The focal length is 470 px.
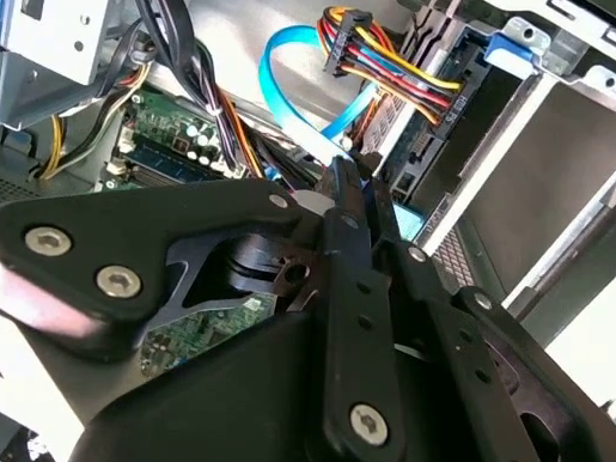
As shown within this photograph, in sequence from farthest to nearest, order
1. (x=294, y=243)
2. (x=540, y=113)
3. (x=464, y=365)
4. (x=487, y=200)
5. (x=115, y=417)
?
(x=487, y=200)
(x=540, y=113)
(x=294, y=243)
(x=464, y=365)
(x=115, y=417)

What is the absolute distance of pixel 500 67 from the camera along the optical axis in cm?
16.4

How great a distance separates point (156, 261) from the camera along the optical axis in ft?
0.258

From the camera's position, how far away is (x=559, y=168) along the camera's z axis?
24.4 cm

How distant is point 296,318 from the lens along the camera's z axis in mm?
88

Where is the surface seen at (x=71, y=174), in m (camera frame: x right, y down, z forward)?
(-0.186, -0.045, 0.375)

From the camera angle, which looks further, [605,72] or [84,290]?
[605,72]

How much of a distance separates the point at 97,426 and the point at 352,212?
0.085m

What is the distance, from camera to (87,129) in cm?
34.9

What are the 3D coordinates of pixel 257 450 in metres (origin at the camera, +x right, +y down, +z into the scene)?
(-0.006, 0.028, 0.062)

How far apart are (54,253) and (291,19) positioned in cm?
28.4

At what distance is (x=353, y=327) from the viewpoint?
0.080 meters

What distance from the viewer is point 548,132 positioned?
0.893 feet

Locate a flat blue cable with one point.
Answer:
(268, 79)

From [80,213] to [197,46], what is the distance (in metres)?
0.207

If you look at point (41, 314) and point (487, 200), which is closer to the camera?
point (41, 314)

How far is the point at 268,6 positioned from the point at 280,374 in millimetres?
292

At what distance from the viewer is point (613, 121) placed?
21.1 cm
